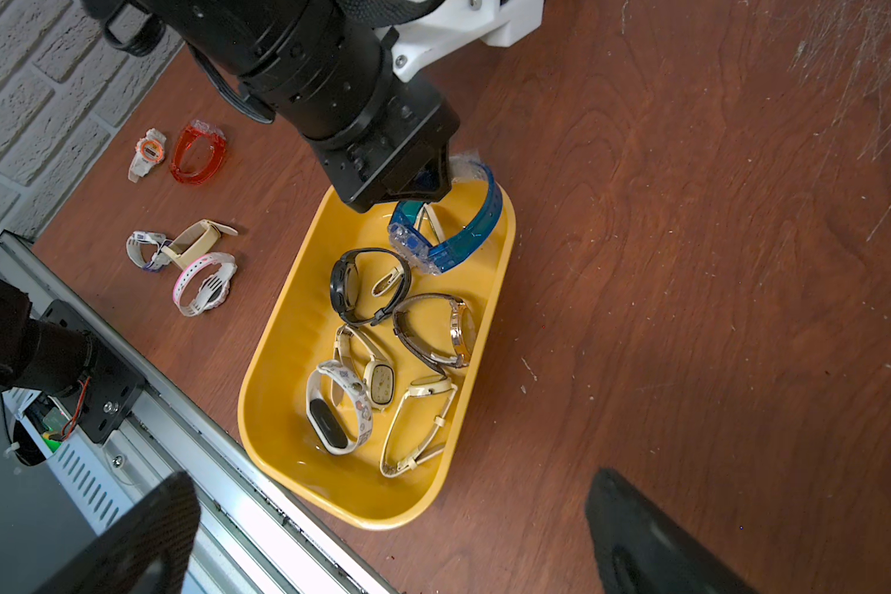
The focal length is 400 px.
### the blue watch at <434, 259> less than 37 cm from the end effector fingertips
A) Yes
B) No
A)

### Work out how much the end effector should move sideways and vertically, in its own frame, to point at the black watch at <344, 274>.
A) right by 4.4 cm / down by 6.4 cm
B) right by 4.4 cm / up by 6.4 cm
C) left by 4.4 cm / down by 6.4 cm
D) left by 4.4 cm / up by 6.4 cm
C)

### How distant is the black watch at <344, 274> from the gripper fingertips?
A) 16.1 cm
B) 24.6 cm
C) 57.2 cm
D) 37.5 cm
B)

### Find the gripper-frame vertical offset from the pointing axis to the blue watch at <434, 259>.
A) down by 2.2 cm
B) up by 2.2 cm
A)

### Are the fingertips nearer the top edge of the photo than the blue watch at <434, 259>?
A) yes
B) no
B)

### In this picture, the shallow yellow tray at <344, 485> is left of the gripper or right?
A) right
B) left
B)

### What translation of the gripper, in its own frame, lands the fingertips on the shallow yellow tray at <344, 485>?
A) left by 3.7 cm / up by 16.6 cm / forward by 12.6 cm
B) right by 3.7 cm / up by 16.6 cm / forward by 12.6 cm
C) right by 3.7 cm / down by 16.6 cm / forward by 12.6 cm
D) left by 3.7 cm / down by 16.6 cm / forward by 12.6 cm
D)

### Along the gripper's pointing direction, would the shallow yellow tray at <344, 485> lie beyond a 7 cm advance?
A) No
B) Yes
B)

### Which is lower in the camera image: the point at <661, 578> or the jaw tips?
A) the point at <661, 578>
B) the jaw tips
A)

